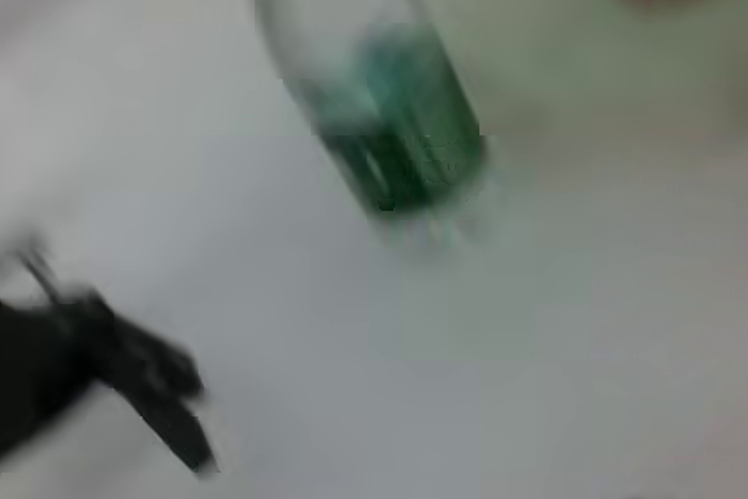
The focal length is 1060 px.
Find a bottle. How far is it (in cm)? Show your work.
Position in the image: (357, 50)
Edges: (287, 85), (427, 15)
Size in the image = sqrt((427 - 287)^2 + (85 - 15)^2) = 157 px
Real size: about 5.8 cm
Distance from the camera = focal length * real size / size in the image = 1060 * 5.8 / 157 = 39.2 cm
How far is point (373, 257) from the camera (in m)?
0.474
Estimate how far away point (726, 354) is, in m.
0.360
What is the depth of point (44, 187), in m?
0.654
